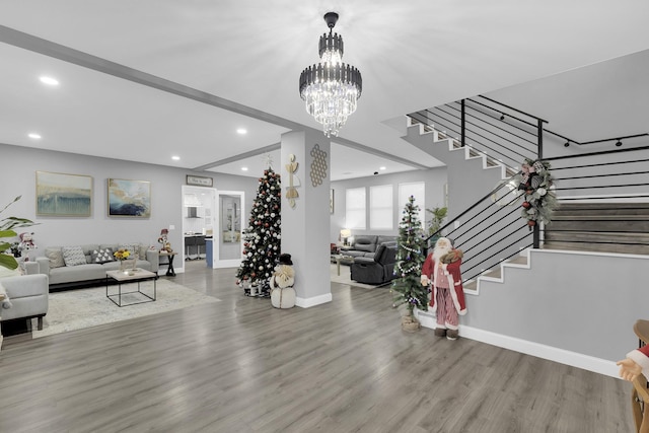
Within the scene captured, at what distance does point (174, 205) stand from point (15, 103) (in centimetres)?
444

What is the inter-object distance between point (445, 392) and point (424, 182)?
728cm

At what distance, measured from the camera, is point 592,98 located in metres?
4.70

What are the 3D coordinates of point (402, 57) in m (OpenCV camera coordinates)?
(0.73, -1.50, 2.79)

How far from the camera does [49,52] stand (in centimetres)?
255

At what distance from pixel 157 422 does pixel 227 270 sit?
260 inches

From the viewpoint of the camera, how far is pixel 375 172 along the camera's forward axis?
953cm

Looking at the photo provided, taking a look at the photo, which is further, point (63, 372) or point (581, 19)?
point (63, 372)

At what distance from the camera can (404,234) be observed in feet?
13.6

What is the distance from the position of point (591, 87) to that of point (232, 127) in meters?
5.65

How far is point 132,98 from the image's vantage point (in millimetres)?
3740

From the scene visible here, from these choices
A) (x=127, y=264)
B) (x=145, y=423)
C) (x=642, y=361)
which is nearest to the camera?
(x=642, y=361)

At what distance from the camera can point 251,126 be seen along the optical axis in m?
4.79

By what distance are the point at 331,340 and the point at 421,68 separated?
10.2 feet

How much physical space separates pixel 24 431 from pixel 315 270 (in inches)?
138

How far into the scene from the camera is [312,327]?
12.9 ft

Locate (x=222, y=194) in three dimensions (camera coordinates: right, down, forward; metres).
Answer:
(-3.15, -0.69, 9.16)

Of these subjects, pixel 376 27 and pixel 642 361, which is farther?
pixel 376 27

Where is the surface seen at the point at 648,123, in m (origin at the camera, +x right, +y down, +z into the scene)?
(4.86, -1.40, 4.44)

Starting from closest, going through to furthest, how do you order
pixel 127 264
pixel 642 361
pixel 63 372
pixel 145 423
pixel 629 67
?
1. pixel 642 361
2. pixel 145 423
3. pixel 63 372
4. pixel 629 67
5. pixel 127 264

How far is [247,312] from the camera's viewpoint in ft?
14.9

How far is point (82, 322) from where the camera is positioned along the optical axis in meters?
4.05

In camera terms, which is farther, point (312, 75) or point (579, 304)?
point (579, 304)
